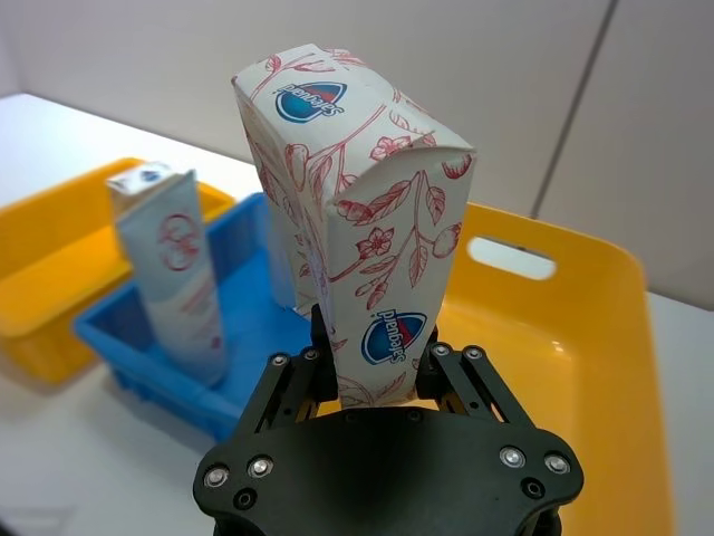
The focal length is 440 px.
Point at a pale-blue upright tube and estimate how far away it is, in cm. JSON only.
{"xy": [180, 280], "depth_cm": 29.2}
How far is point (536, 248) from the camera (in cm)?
35.4
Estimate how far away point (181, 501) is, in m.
0.29
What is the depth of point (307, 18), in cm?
48.5
